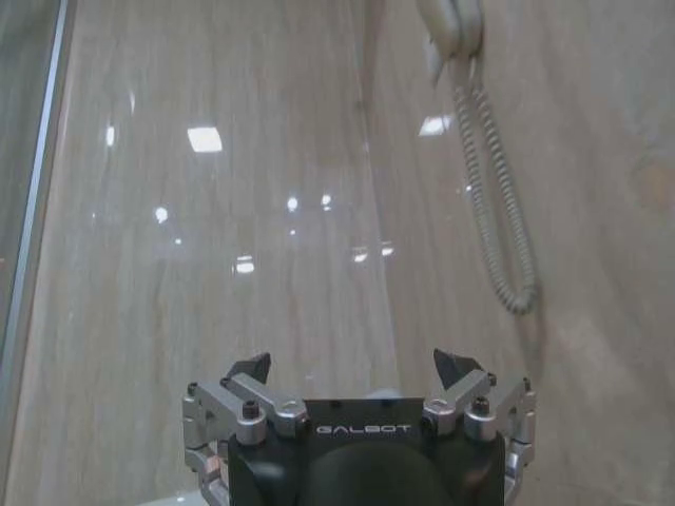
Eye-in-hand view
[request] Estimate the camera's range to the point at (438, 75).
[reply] 67 cm.
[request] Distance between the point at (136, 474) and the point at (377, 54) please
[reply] 116 cm.
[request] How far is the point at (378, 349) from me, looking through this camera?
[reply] 105 cm.
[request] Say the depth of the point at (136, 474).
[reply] 89 cm.
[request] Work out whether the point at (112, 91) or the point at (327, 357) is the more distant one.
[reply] The point at (112, 91).
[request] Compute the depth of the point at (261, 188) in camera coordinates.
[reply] 118 cm.
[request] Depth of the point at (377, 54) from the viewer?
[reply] 111 cm.
